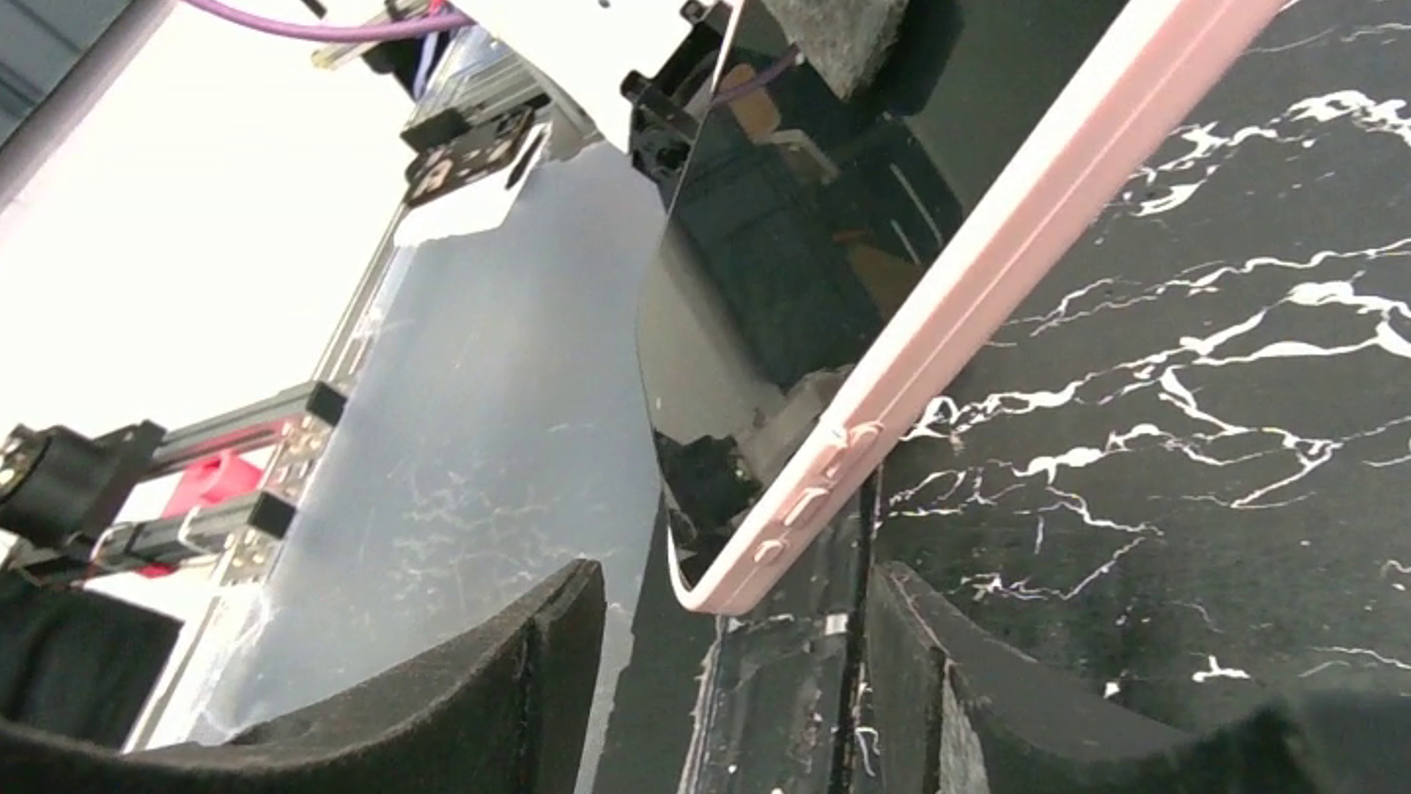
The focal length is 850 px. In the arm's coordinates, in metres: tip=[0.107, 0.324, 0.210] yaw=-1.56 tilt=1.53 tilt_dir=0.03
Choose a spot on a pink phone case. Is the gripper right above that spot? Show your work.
Pink phone case: pixel (1174, 38)
Going straight down, the gripper lands at: (730, 577)
Error right in the picture ≈ 0.080 m
Error up in the picture ≈ -0.014 m, after correcting for the viewing angle (in raw pixels, the point is above the landing spot)
Picture right, in the arm's axes = (cos(yaw), sin(yaw)) = (cos(-1.56), sin(-1.56)) = (0.011, -1.000)
Picture up, in the arm's axes = (-sin(yaw), cos(yaw)) = (1.000, 0.011)
Move = error right * picture right + error up * picture up = 0.080 * (0.011, -1.000) + (-0.014) * (1.000, 0.011) = (-0.013, -0.080) m
Target = tip + move = (0.107, 0.324) + (-0.013, -0.080) = (0.094, 0.244) m
Length of the move = sqrt((-0.013)^2 + (-0.080)^2) = 0.081 m
Lined up (within 0.02 m)? 0.081 >= 0.02, so no
